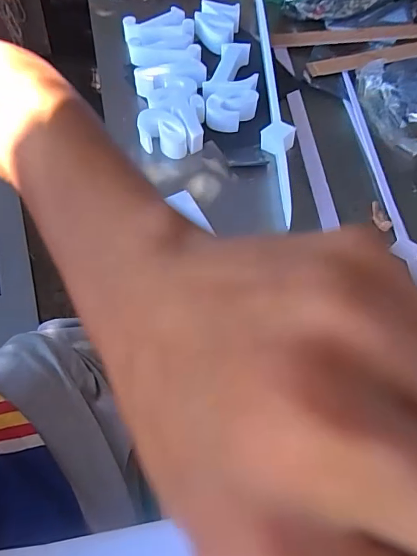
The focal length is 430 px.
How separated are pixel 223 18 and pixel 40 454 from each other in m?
0.850

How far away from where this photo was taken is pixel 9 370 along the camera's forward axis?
490 mm

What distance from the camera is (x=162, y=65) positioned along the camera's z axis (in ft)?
2.644

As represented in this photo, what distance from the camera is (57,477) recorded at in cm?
43.5

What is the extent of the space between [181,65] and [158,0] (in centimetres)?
28.8

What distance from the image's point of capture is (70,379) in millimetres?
501

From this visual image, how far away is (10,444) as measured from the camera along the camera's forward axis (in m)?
0.438

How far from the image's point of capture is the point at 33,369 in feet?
1.622

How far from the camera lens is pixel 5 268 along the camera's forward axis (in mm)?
1371

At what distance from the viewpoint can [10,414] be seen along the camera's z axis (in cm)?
45.2

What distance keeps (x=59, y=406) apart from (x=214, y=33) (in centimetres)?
76.5

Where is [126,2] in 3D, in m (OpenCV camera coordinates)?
(-0.192, -0.637, 0.982)

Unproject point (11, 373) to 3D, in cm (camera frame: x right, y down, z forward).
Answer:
(-22.7, 11.0, 48.7)

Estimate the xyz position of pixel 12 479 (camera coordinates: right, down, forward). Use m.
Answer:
(-0.195, 0.199, 0.421)

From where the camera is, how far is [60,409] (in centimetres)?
48.3

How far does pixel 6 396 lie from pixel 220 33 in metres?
0.776

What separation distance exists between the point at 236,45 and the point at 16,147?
753 millimetres
